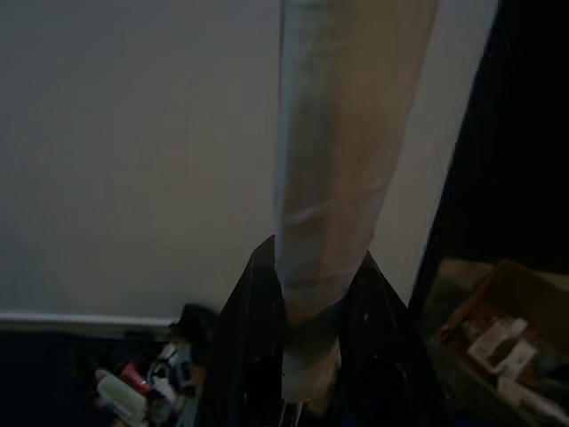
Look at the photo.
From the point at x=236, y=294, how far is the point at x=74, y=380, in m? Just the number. 0.81
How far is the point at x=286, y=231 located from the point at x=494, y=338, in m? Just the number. 0.84
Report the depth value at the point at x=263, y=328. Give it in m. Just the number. 0.06
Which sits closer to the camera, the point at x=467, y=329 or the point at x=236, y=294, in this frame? point at x=236, y=294
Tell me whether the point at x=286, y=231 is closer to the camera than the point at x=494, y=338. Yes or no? yes
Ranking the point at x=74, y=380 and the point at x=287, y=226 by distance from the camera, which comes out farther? point at x=74, y=380
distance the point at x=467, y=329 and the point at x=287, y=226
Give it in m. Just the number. 0.84
